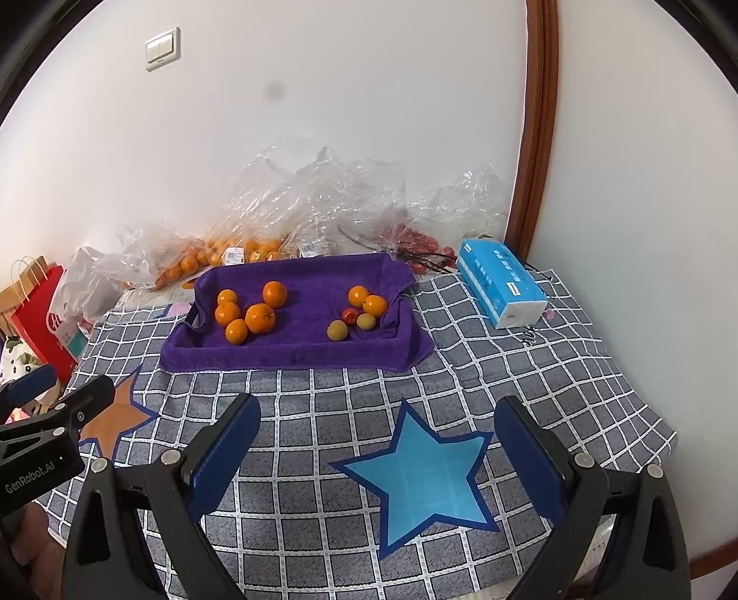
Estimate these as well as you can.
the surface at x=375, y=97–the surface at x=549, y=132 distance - 37.8 cm
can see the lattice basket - No
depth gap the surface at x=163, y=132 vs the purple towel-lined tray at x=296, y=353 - 9.0 cm
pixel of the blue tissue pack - x=501, y=290
